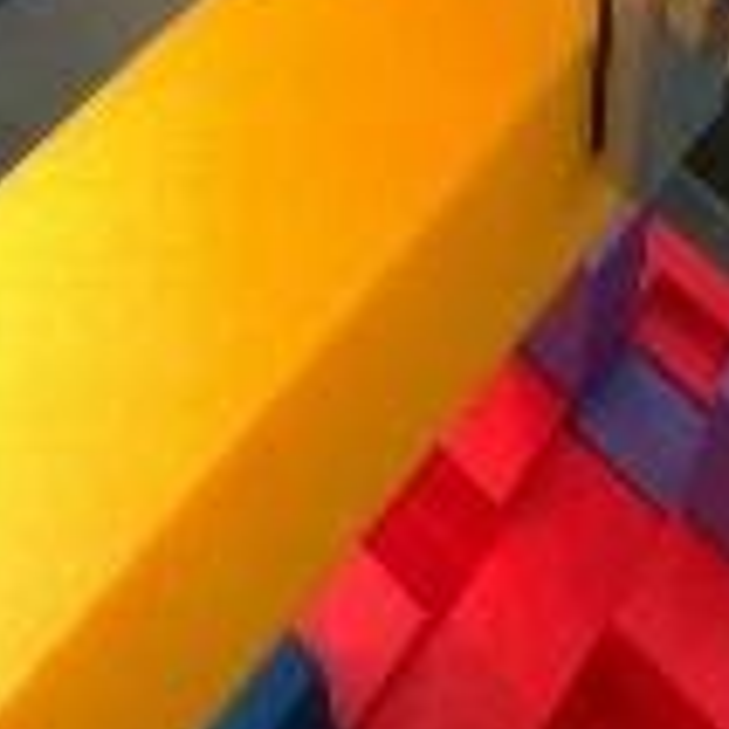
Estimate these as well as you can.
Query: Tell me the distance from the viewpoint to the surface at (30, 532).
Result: 9.7 cm.
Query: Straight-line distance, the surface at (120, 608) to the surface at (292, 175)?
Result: 3.6 cm.
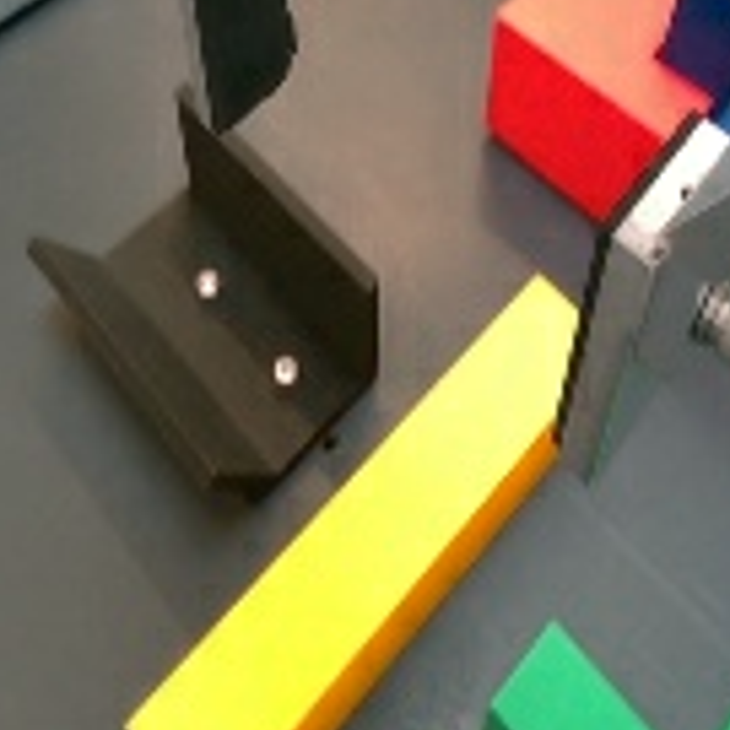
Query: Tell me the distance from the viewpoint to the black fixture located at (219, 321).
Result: 36.4 cm.
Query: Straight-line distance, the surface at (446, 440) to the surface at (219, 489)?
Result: 8.2 cm.
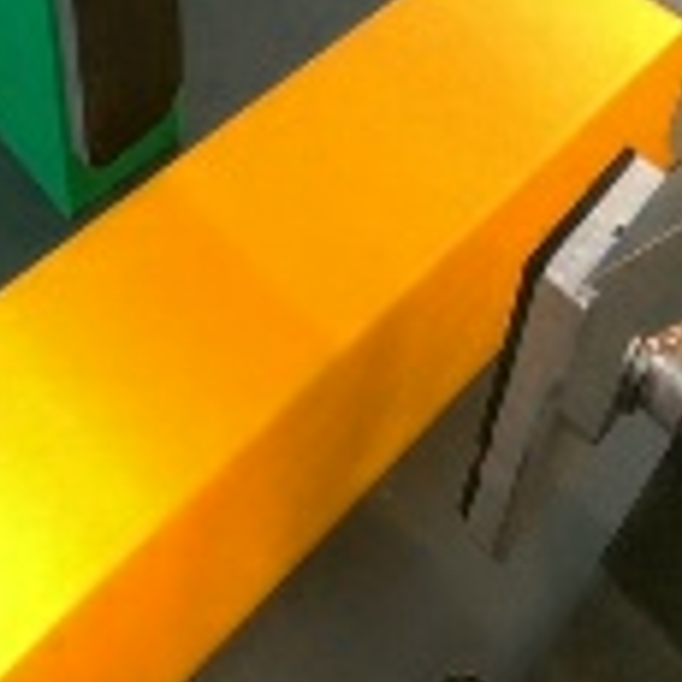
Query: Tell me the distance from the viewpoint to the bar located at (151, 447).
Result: 11.4 cm.
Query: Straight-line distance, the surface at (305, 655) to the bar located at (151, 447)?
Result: 4.4 cm.
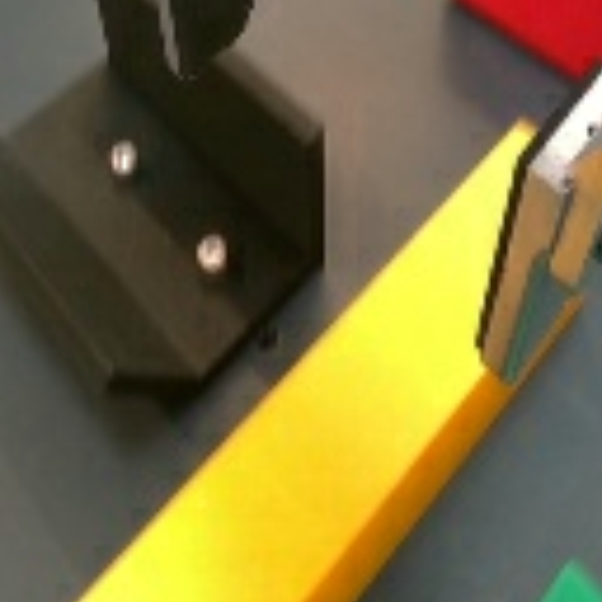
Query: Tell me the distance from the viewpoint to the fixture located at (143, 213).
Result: 26.5 cm.
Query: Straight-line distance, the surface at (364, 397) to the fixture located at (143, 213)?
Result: 11.1 cm.
